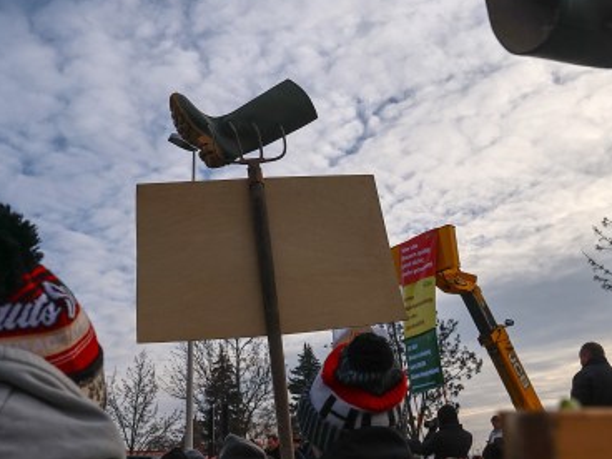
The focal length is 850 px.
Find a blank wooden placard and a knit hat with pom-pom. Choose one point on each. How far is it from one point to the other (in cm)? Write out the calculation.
Blank wooden placard: pixel (228, 266), depth ≈ 226.0 cm
Knit hat with pom-pom: pixel (9, 291), depth ≈ 130.3 cm
Gap in the image plane ≈ 24.3 cm
Depth gap = 226.0 - 130.3 = 95.7 cm
Distance = sqrt(gap in the image plane^2 + depth gap^2) = sqrt(24.3^2 + 95.7^2) = 98.7 cm
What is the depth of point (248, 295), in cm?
226.2
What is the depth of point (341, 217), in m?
2.356
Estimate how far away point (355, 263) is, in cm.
233.8
